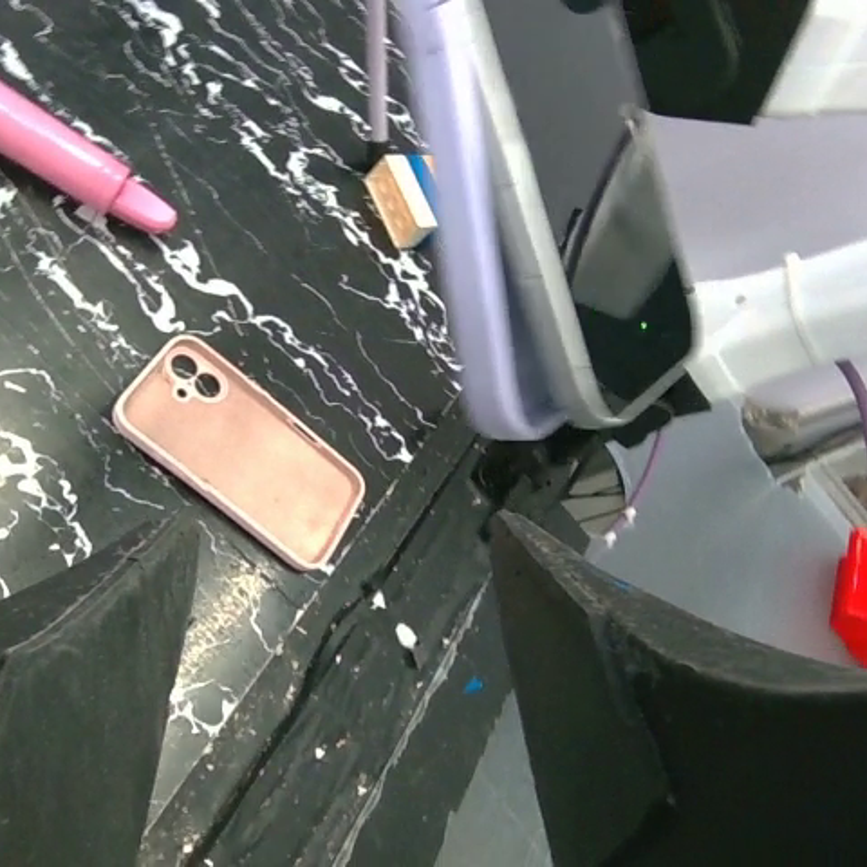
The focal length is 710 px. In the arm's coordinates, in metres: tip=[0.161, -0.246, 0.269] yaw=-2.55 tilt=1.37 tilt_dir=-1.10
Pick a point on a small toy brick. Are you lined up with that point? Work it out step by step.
Small toy brick: at (398, 194)
Going straight down, the gripper lands at: (73, 668)
Gap right in the picture: about 0.170 m
Gap up in the picture: about 0.362 m
Picture right, in the arm's axes = (cos(yaw), sin(yaw)) = (cos(-2.55), sin(-2.55)) = (-0.830, -0.558)
Picture up, in the arm's axes = (-sin(yaw), cos(yaw)) = (0.558, -0.830)
Move = gap right * picture right + gap up * picture up = 0.170 * (-0.830, -0.558) + 0.362 * (0.558, -0.830) = (0.061, -0.395) m
New position = tip + move = (0.161, -0.246) + (0.061, -0.395) = (0.222, -0.641) m
Length of the move = sqrt(0.061^2 + (-0.395)^2) = 0.400 m
Lined up (within 0.02 m)? 0.400 >= 0.02, so no
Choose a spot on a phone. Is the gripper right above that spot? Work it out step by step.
Phone: at (194, 414)
Going straight down, the gripper lands at: (73, 668)
Gap right in the picture: about 0.041 m
Gap up in the picture: about 0.146 m
Picture right, in the arm's axes = (cos(yaw), sin(yaw)) = (cos(-2.55), sin(-2.55)) = (-0.830, -0.558)
Picture up, in the arm's axes = (-sin(yaw), cos(yaw)) = (0.558, -0.830)
Move = gap right * picture right + gap up * picture up = 0.041 * (-0.830, -0.558) + 0.146 * (0.558, -0.830) = (0.047, -0.144) m
New position = tip + move = (0.161, -0.246) + (0.047, -0.144) = (0.208, -0.390) m
Length of the move = sqrt(0.047^2 + (-0.144)^2) = 0.151 m
Lined up (within 0.02 m)? 0.151 >= 0.02, so no
